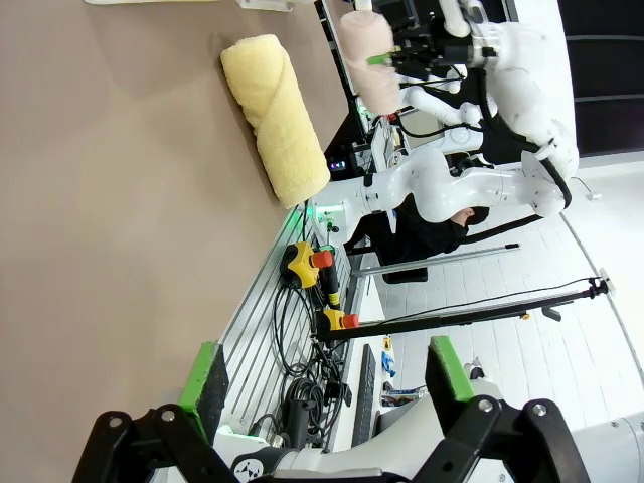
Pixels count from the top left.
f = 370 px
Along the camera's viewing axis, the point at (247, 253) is 0.402m out.
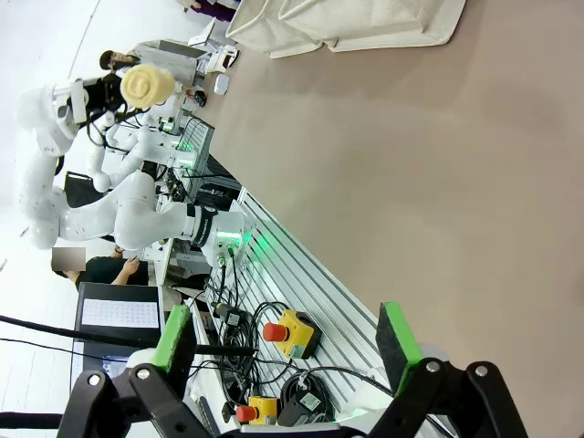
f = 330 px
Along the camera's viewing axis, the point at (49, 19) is 3.064m out.
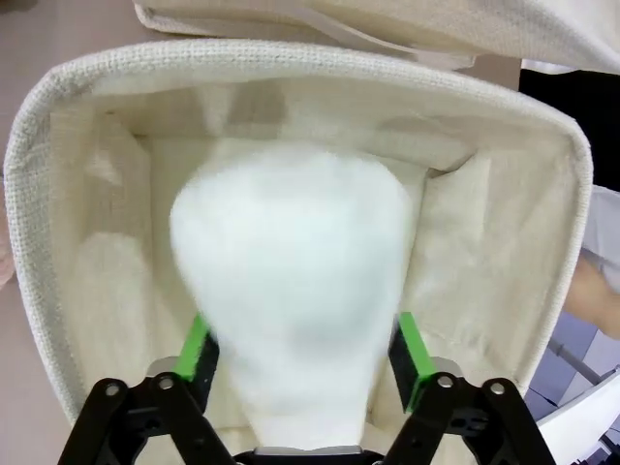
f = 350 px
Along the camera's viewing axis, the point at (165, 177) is 0.182m out.
